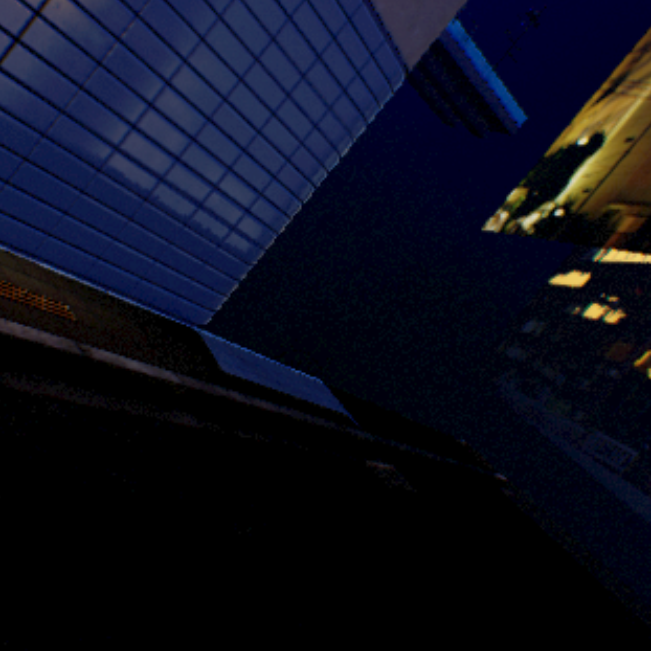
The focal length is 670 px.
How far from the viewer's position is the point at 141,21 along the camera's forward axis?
5.86 metres

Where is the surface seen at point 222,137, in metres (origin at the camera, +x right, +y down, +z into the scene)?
(-1.17, -2.16, 7.36)

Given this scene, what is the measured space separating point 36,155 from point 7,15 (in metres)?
1.30

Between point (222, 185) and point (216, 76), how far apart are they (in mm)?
1398

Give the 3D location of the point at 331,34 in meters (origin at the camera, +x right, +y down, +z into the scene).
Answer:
(0.06, -3.39, 7.49)

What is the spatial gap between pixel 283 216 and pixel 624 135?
124 feet

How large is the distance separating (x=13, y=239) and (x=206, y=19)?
286cm

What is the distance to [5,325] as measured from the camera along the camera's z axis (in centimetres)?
498

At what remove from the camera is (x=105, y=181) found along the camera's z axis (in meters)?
6.69

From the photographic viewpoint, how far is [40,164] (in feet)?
20.0

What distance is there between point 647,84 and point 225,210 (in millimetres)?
43020

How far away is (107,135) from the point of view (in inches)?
251

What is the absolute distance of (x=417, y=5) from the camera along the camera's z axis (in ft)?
26.8

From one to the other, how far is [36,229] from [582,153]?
43731 millimetres

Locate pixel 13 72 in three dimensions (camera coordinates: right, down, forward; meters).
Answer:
(-2.64, -2.16, 5.39)

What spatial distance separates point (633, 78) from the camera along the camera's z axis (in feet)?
149

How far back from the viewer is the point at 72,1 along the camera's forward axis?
17.5 feet

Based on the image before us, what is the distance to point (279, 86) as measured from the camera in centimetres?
746
